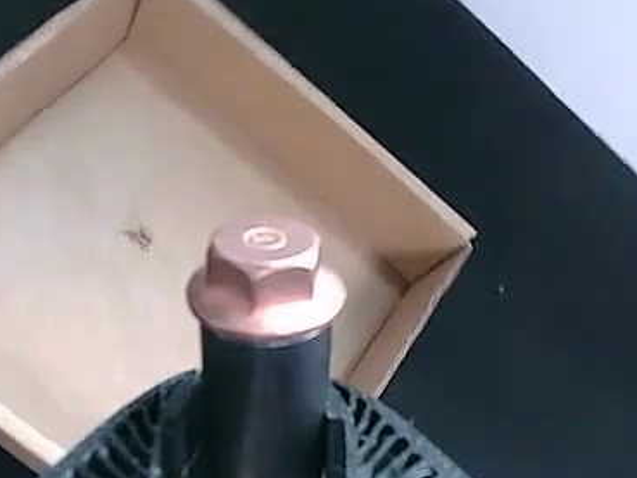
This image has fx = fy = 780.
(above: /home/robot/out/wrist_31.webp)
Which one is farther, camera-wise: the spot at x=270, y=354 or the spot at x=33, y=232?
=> the spot at x=33, y=232
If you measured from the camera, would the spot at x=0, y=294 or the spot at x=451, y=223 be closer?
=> the spot at x=0, y=294
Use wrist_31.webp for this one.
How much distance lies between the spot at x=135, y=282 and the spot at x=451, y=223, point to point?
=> roughly 4.7 inches
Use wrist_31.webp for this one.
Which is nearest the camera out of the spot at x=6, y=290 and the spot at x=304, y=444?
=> the spot at x=304, y=444
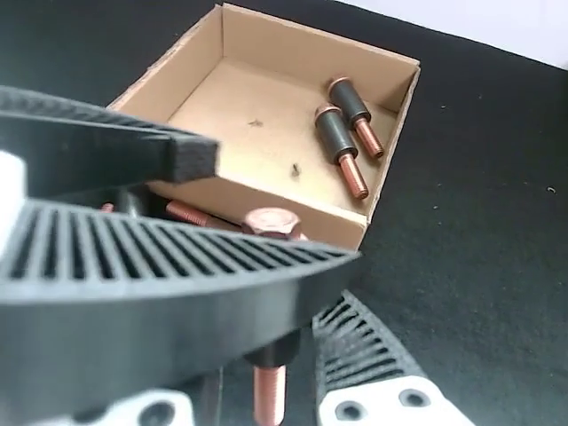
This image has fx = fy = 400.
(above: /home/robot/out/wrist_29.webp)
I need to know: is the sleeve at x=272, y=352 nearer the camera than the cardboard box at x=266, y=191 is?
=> yep
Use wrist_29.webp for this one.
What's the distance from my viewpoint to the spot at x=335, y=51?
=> roughly 12.4 inches
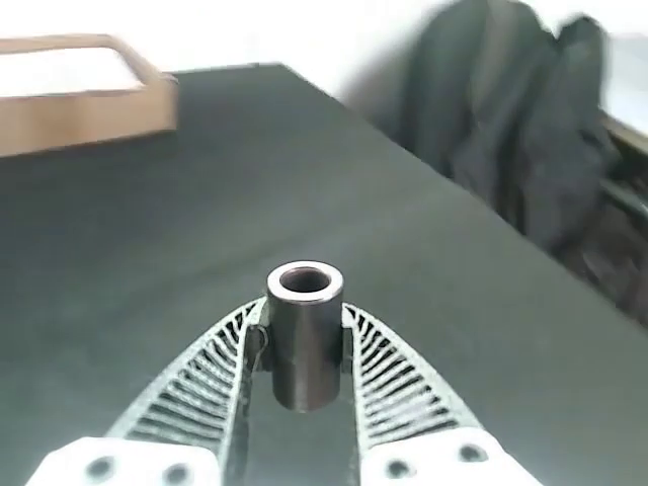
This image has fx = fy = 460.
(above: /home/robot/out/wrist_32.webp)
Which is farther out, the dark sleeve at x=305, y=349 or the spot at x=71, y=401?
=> the spot at x=71, y=401
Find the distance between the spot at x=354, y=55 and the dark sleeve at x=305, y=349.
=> roughly 29.3 inches
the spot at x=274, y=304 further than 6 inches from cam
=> nope
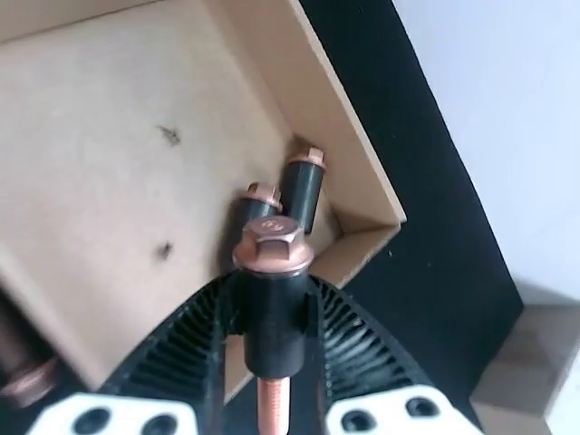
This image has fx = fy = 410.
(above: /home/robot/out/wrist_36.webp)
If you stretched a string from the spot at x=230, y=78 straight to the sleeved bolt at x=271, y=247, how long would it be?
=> roughly 6.0 inches
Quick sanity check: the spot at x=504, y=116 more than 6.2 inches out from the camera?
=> yep
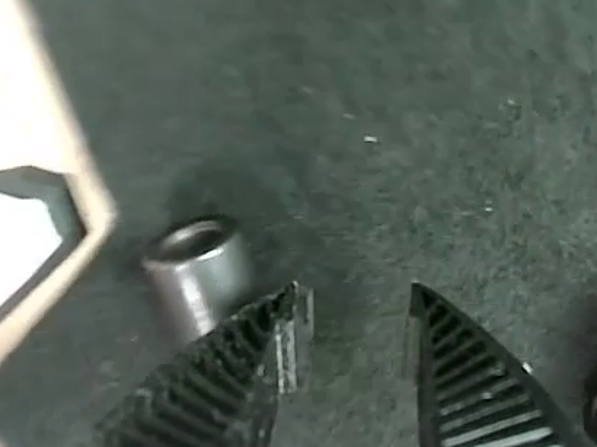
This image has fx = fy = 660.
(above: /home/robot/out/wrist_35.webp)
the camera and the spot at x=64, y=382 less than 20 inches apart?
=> yep
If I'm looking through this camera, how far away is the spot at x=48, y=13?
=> roughly 4.9 inches
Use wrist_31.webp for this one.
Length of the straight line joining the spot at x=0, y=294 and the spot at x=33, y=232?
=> roughly 1.0 inches
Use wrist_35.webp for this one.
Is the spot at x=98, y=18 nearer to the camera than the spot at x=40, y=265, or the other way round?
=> the spot at x=98, y=18
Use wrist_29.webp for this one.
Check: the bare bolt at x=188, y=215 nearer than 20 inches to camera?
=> yep
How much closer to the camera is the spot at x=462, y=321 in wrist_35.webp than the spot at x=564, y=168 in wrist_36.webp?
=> 6.6 inches
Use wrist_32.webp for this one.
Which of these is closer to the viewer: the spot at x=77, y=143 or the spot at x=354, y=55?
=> the spot at x=77, y=143
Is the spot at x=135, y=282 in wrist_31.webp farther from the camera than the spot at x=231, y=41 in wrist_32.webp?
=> nope
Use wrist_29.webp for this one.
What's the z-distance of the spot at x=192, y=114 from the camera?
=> roughly 12.3 inches
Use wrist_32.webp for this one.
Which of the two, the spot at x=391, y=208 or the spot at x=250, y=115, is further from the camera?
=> the spot at x=250, y=115
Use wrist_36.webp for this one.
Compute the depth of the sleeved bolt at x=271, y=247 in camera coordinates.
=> roughly 4.3 inches
